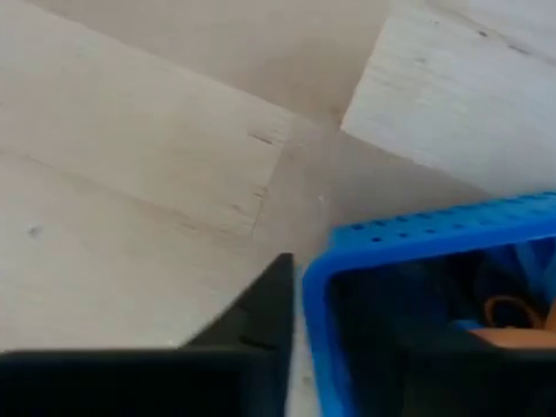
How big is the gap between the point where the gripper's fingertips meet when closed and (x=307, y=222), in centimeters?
2.8

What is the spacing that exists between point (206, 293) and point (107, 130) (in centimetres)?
6.7

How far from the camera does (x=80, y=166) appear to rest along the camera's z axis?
12.8cm

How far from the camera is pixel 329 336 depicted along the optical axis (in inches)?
3.41

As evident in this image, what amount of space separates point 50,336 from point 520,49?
196 millimetres

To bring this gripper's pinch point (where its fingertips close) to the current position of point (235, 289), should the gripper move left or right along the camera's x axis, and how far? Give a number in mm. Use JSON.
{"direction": "left", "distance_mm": 27}

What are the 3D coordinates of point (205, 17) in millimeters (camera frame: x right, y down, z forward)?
(-22, -59, 117)

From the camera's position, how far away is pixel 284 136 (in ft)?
0.414

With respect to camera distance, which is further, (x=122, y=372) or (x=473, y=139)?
(x=473, y=139)

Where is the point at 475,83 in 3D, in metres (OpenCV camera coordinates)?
(0.065, -0.041, 0.123)

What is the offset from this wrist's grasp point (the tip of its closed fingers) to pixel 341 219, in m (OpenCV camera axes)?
(0.011, -0.014, 0.025)

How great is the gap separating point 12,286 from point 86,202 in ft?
0.147

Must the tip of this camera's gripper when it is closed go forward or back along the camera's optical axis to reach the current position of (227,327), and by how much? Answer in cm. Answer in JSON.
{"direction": "back", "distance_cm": 4.5}

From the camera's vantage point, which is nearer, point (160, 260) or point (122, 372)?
point (122, 372)

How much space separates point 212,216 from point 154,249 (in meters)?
0.025

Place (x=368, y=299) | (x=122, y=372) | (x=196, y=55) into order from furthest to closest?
1. (x=196, y=55)
2. (x=368, y=299)
3. (x=122, y=372)

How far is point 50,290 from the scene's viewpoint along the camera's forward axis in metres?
0.140

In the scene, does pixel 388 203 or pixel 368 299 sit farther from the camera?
pixel 388 203

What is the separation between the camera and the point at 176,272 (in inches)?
5.45

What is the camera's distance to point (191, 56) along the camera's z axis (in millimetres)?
119

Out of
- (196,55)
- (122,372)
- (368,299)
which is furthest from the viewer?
(196,55)

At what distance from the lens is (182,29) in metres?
0.117

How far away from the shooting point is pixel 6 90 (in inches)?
4.77

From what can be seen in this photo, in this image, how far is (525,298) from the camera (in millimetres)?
124

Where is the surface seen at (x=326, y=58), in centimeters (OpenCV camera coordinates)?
(1.5, -4.8, 12.0)

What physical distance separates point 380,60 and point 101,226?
0.110 meters

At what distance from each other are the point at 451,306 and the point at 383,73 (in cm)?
8.0
